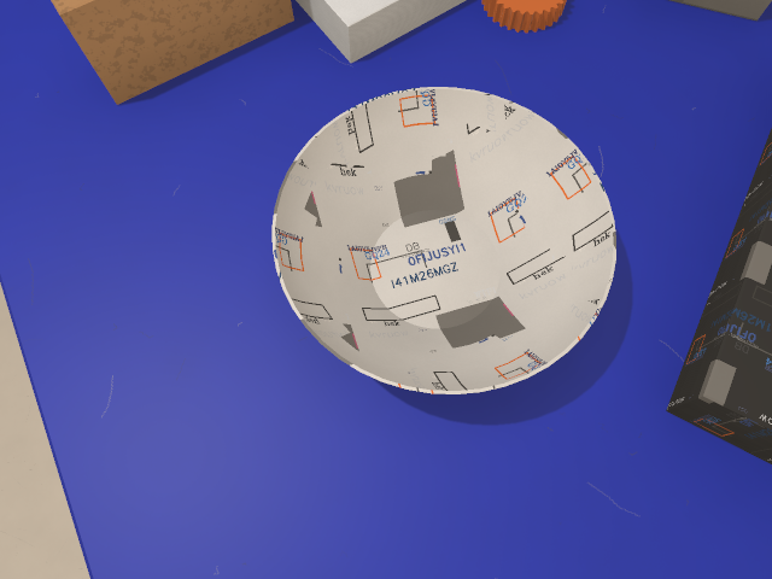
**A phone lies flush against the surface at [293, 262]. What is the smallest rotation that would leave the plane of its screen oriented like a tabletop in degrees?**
54 deg

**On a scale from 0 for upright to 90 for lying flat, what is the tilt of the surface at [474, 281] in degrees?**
90 deg

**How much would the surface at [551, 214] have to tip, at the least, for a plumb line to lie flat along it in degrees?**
42 deg

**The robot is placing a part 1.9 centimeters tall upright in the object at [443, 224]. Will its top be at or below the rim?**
yes

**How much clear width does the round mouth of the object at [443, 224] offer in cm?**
13.4 centimeters

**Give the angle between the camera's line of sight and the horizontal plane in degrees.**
68 deg

